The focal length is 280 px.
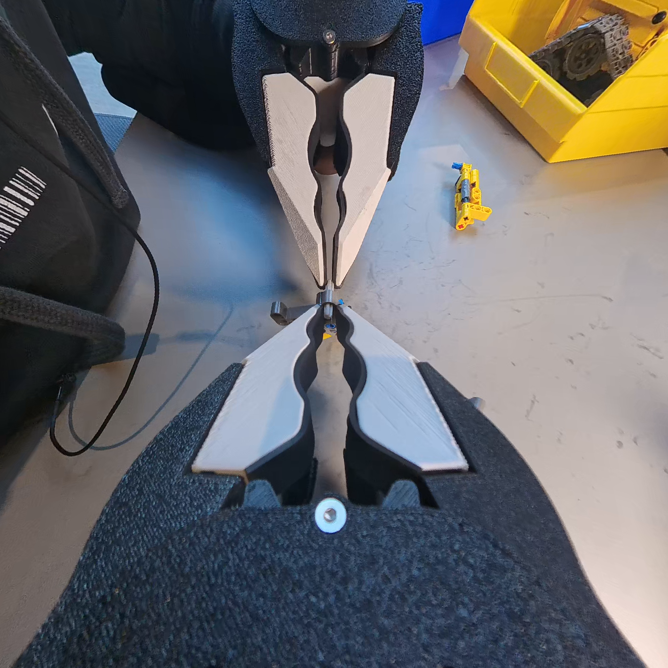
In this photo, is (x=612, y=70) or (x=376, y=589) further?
(x=612, y=70)

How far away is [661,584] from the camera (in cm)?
14.0

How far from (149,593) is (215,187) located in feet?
0.841

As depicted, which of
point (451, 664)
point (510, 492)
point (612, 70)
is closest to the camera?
point (451, 664)

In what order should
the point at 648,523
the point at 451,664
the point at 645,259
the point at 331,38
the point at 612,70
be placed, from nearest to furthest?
the point at 451,664
the point at 331,38
the point at 648,523
the point at 645,259
the point at 612,70

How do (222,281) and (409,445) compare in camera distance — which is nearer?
(409,445)

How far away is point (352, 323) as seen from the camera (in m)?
0.117

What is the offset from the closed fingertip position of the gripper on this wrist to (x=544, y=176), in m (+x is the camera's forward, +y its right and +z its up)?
(0.131, 0.214, 0.145)

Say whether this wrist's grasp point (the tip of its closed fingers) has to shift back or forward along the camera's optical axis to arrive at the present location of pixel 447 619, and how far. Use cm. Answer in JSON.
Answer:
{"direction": "back", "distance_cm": 11.2}

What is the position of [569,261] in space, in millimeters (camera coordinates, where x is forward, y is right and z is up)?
(235, 197, 61)

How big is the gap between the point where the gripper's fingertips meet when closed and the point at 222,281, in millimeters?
89

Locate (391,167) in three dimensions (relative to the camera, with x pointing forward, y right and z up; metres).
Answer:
(0.142, 0.029, 0.084)

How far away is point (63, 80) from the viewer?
0.157m

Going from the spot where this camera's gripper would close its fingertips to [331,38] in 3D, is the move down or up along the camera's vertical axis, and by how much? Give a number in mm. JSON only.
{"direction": "up", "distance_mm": 120}

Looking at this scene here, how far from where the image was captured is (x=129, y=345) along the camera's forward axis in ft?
0.546

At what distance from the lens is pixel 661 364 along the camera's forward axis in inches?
7.82

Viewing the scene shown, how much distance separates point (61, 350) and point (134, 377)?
0.115 ft

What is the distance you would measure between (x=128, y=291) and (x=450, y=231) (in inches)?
9.63

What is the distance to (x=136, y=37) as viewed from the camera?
8.35 inches

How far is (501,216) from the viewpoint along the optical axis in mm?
251

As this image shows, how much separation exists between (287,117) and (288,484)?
0.157 metres

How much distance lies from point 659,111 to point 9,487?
1.837ft

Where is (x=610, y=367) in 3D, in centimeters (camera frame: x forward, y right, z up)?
(19.3, 19.0, -2.3)

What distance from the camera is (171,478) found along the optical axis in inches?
2.40

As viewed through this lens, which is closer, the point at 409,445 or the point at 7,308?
the point at 409,445

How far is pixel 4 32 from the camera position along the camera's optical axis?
0.113 m

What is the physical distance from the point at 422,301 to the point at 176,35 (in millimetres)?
269
